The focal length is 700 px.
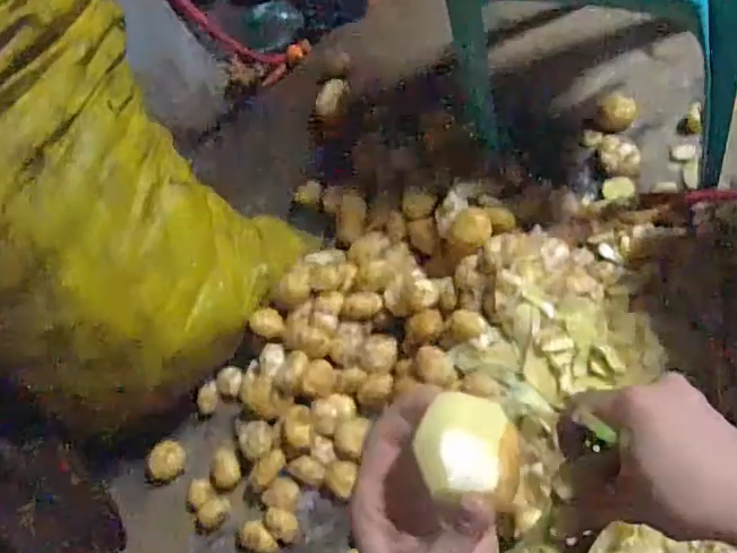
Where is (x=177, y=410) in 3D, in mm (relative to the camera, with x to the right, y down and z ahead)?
(-310, 198, 1066)

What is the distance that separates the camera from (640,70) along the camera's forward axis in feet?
3.53

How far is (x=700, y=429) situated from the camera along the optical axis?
1.061 feet

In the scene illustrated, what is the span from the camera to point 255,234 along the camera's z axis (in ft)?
3.53

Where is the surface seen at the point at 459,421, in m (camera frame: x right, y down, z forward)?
(0.041, 0.065, 0.307)

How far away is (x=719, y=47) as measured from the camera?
694mm

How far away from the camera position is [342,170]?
3.905 feet

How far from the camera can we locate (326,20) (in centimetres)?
133.9

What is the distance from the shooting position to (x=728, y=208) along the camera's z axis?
3.019 ft

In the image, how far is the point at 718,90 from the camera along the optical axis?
738mm

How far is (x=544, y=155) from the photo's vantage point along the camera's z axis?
3.486ft
